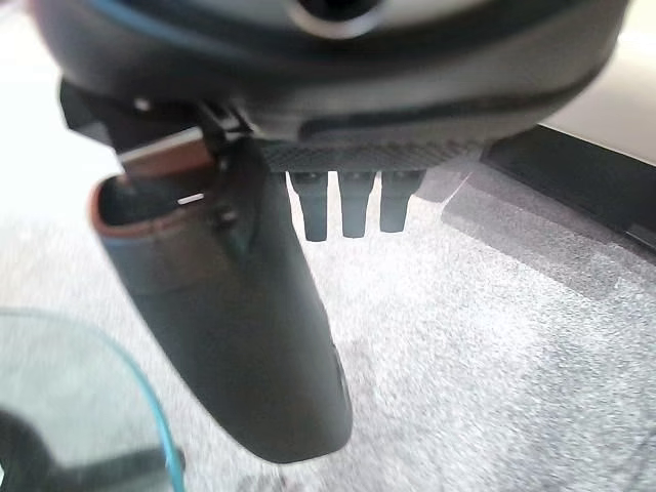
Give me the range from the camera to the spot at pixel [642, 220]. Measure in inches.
23.2 inches
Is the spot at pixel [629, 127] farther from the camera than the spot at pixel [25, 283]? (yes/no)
no
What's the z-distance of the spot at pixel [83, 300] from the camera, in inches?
27.1 inches
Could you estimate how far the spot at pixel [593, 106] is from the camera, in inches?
17.7 inches
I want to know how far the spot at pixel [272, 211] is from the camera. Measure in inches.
2.6 inches
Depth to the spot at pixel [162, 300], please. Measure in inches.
2.4 inches
